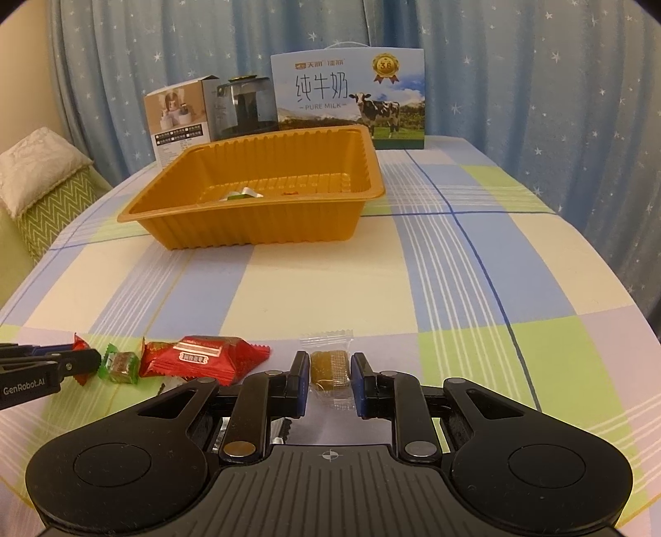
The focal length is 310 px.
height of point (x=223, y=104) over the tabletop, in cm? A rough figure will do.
12 centimeters

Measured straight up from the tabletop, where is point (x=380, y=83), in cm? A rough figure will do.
13 centimeters

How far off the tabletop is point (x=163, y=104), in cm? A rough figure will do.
15 centimeters

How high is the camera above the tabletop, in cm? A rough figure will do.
17 centimeters

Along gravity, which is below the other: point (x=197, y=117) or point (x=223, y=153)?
point (x=223, y=153)

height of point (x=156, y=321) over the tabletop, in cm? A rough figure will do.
0 centimeters

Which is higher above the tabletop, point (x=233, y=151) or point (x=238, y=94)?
point (x=238, y=94)

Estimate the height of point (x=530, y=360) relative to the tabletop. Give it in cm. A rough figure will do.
0 centimeters

